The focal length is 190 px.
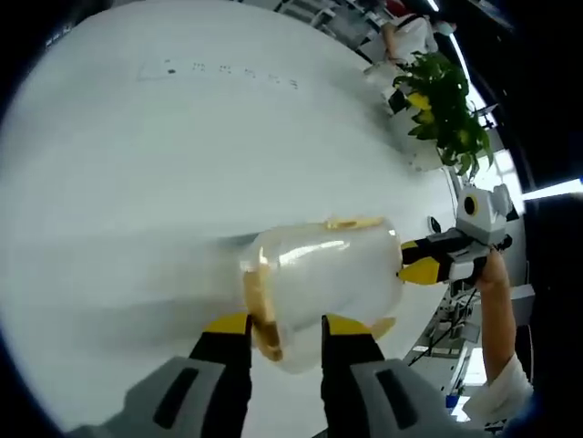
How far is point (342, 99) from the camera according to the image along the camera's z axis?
0.350m

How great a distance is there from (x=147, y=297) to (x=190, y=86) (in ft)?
0.822

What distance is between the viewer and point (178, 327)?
0.134m

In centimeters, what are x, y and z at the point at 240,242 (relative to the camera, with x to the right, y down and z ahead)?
(-4.7, 1.5, 18.2)

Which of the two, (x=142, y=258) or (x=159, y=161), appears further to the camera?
(x=159, y=161)

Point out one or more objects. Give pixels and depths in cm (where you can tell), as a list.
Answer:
- yellow latch [259,306]: 10.3 cm
- clear plastic container [323,279]
- green potted plant [444,114]
- white table [137,165]: 13.8 cm

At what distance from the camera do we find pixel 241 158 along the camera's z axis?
19.9cm

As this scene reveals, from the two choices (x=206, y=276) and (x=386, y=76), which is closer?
(x=206, y=276)

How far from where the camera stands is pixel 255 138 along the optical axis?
0.213 metres

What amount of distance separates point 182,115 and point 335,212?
0.232 meters

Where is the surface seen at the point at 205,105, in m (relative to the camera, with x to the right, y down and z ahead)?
(-0.102, -0.148, 0.186)

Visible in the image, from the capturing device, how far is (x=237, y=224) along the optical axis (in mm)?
184

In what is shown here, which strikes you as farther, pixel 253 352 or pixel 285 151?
pixel 285 151

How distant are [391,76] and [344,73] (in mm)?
250

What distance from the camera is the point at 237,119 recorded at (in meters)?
0.205

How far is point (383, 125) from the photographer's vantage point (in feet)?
1.450

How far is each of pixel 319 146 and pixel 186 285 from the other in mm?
250

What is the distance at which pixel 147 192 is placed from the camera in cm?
14.2
